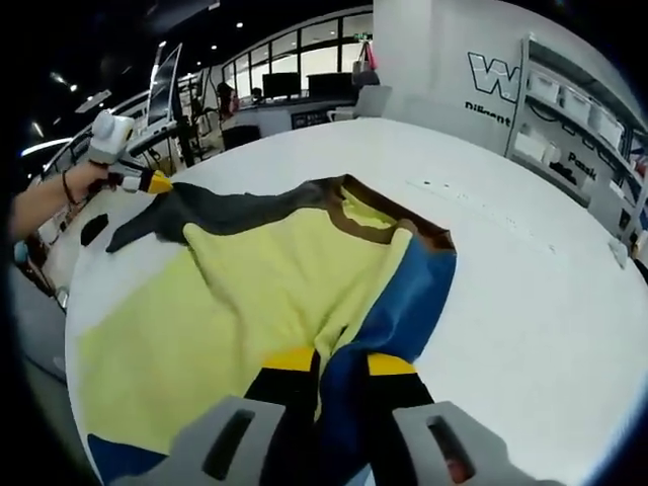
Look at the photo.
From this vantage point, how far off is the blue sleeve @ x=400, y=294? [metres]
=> 0.124 metres
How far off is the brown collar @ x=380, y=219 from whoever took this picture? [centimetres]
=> 21.3 centimetres
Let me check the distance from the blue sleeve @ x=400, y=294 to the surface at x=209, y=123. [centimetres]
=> 392.2 centimetres
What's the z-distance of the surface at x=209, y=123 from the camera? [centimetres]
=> 257.3 centimetres
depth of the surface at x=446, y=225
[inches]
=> 8.7 inches
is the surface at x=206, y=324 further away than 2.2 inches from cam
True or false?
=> true
